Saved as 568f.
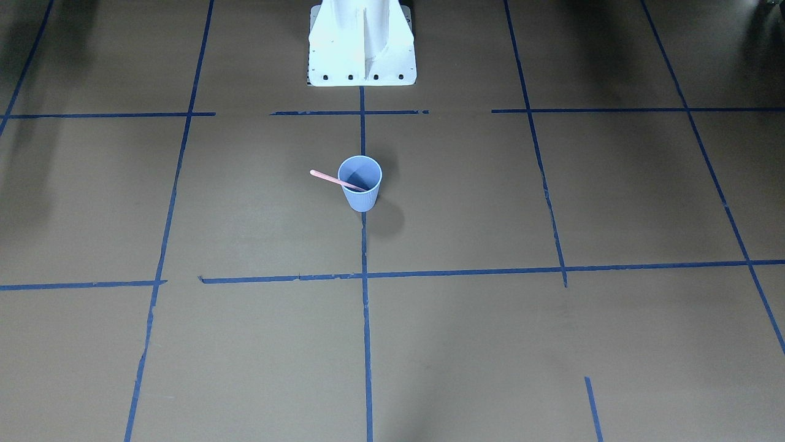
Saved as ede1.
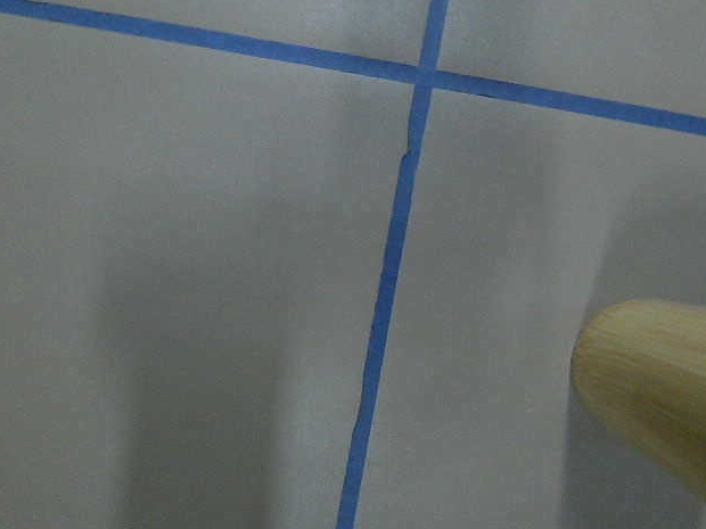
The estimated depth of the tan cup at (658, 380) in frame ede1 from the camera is 8.8 in.
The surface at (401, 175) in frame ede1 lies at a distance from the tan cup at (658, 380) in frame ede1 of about 6.4 in.
